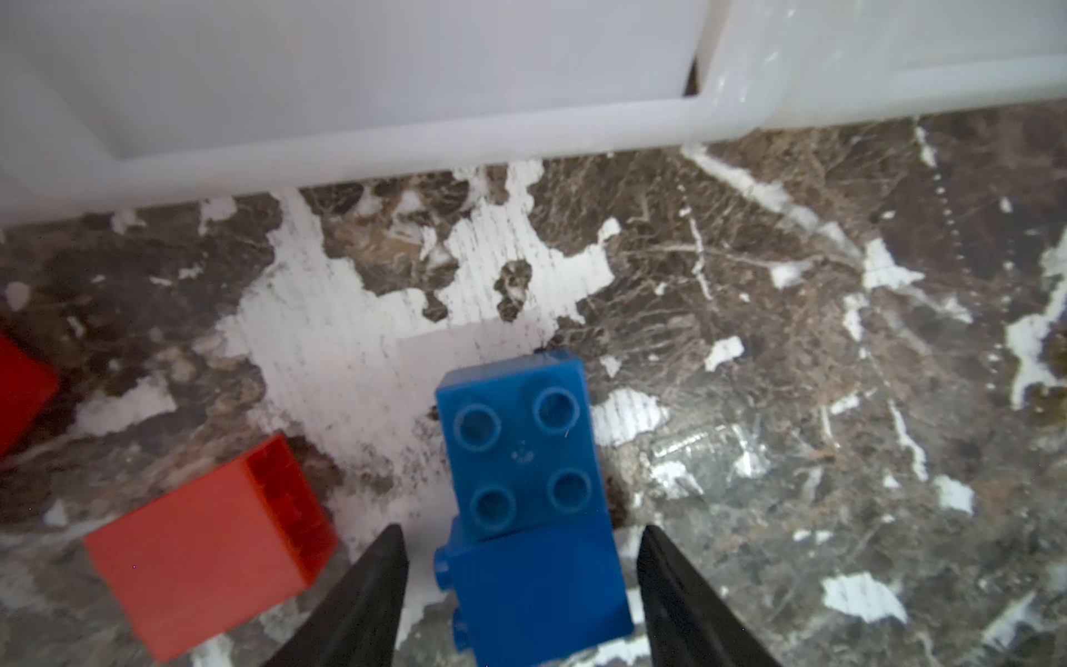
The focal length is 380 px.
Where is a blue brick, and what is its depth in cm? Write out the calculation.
Position in the image: (513, 408)
Endpoints: (449, 459), (591, 430)
Span in the image = sqrt((591 - 449)**2 + (459 - 430)**2) = 145 px
True span ~ 3.1 cm
Distance from the camera = focal length * true span / span in the image = 380 * 3.1 / 145 = 8.1 cm
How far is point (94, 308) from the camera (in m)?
0.090
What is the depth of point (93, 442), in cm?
9.3
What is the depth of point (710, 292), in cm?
9.9
